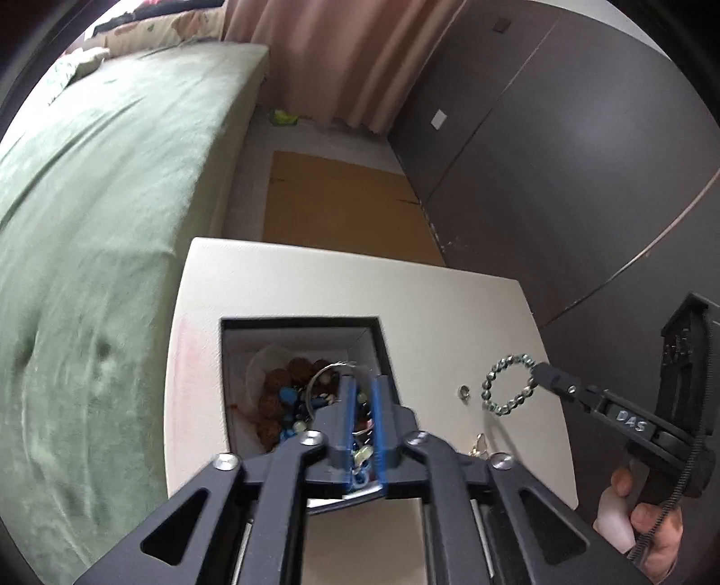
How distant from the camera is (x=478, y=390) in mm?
264

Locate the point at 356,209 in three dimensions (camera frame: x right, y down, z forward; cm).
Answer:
(-2.1, -39.9, 102.5)

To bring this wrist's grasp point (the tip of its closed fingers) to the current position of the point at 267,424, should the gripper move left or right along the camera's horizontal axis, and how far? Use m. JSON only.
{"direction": "left", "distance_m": 0.061}

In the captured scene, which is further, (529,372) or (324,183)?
(324,183)

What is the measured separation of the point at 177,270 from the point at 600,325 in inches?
31.65

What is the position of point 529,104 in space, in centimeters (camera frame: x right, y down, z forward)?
(55.0, -68.5, 58.9)

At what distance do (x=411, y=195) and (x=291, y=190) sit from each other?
1.910 feet

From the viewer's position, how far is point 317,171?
3.508ft

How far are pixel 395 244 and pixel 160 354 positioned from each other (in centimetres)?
91.9

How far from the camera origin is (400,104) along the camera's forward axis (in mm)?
1248

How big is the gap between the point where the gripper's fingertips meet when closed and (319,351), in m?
0.077

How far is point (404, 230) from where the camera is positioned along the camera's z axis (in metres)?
1.065

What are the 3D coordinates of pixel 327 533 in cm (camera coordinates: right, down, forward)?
(-2.5, 16.0, 15.2)

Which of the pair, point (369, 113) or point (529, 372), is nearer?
point (529, 372)

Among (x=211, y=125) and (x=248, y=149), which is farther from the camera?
(x=248, y=149)

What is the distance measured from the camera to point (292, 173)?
1.007 m

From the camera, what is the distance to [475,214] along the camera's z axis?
88.9 cm

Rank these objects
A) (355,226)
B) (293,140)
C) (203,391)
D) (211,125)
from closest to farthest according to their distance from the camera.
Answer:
(203,391) < (211,125) < (355,226) < (293,140)

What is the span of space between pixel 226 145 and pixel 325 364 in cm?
52.2

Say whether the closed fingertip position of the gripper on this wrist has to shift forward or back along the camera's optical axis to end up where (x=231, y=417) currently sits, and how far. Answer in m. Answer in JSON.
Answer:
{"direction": "forward", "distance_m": 0.021}

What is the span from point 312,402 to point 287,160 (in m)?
1.161

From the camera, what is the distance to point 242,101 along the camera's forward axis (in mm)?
524

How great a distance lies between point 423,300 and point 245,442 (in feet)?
0.726

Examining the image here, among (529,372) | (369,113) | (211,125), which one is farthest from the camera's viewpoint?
(369,113)

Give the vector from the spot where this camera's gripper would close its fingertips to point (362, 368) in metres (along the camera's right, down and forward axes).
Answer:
(0.000, 0.006, 0.067)

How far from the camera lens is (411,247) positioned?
103.0 centimetres

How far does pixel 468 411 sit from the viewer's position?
0.812ft
